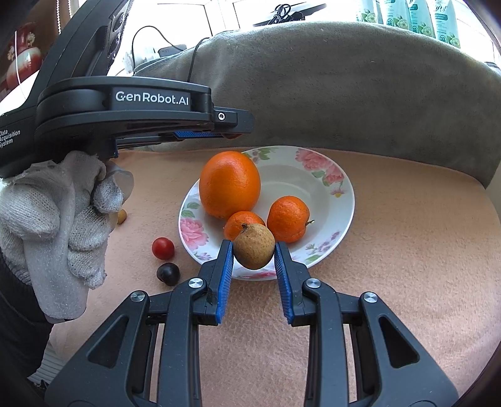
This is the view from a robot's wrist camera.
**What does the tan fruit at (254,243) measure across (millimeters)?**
My estimate is 26 mm.

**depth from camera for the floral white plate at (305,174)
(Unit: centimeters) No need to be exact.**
Somewhere near 22 cm.

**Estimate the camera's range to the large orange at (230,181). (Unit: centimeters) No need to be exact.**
Roughly 18 cm.

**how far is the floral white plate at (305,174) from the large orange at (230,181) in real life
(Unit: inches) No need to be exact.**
It comes to 4 in.

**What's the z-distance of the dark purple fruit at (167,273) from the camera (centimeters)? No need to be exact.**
The depth is 16 cm.

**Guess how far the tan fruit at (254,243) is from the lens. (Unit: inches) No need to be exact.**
Close to 4 in.

